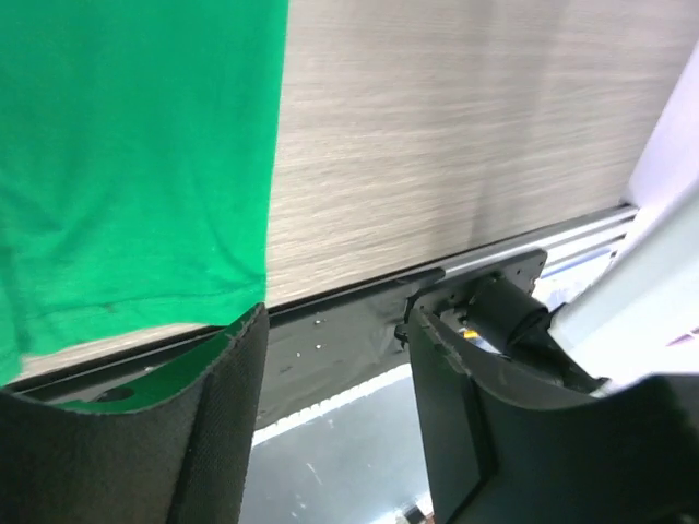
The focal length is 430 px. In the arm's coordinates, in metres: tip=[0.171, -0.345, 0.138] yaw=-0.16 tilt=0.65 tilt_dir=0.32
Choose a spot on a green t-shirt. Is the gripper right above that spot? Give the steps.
Green t-shirt: at (139, 106)
Spot straight below the gripper: (216, 192)
Error right in the image ≈ -0.028 m
Error up in the image ≈ 0.050 m
Image right, in the arm's axes = (cos(yaw), sin(yaw)) = (cos(-0.16), sin(-0.16)) = (0.987, -0.159)
Image up, in the arm's axes = (-sin(yaw), cos(yaw)) = (0.159, 0.987)
Move = error right · image right + error up · image up = -0.028 · (0.987, -0.159) + 0.050 · (0.159, 0.987) = (-0.020, 0.054) m
Target = tip + move = (0.171, -0.345) + (-0.020, 0.054) = (0.151, -0.291) m
Distance to move = √((-0.020)² + 0.054²) = 0.058 m
Lined up (within 0.02 m)? 0.058 ≥ 0.02, so no
